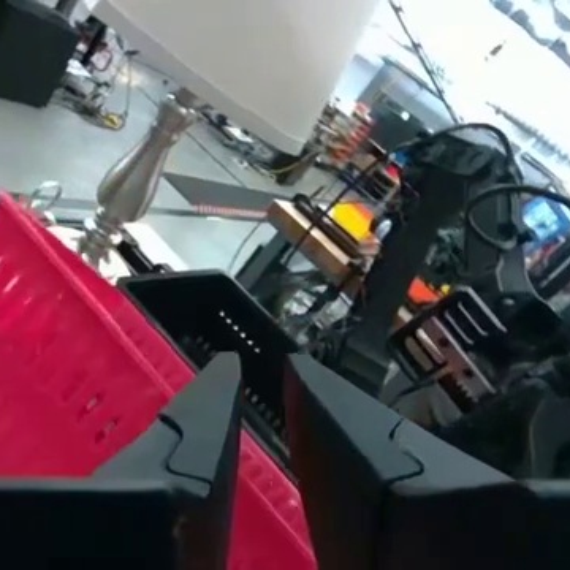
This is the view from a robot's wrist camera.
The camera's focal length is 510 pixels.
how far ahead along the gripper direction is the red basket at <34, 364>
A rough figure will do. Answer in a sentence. In the gripper's forward direction, the gap from the tips to the red basket at <34, 364> measures 0.02 metres.
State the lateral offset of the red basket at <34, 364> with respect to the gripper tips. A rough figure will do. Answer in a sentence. Seen from the wrist camera, the red basket at <34, 364> is offset from the fingertips by 0.06 metres left.
